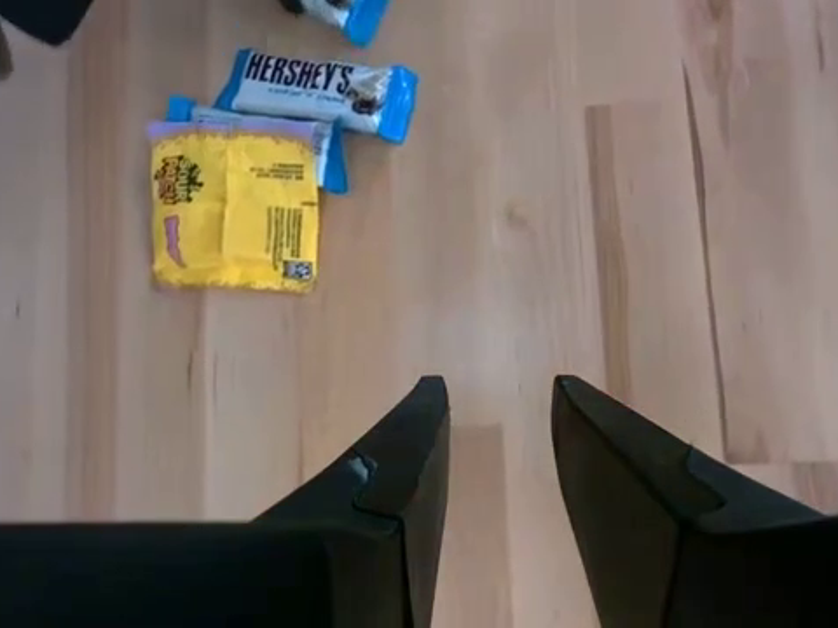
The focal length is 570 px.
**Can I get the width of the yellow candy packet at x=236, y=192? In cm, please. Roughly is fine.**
8 centimetres

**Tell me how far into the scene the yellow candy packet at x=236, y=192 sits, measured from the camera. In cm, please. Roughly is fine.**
25 centimetres

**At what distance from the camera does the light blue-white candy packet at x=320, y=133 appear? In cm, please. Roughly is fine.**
25 centimetres

